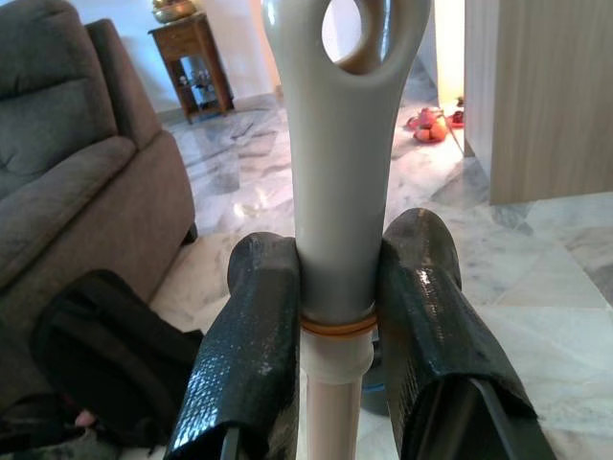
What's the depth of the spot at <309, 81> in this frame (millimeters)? The depth is 65 mm.
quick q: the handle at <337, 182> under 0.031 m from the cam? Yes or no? no
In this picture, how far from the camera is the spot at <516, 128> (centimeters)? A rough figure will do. It's roughly 113 cm from the lens.
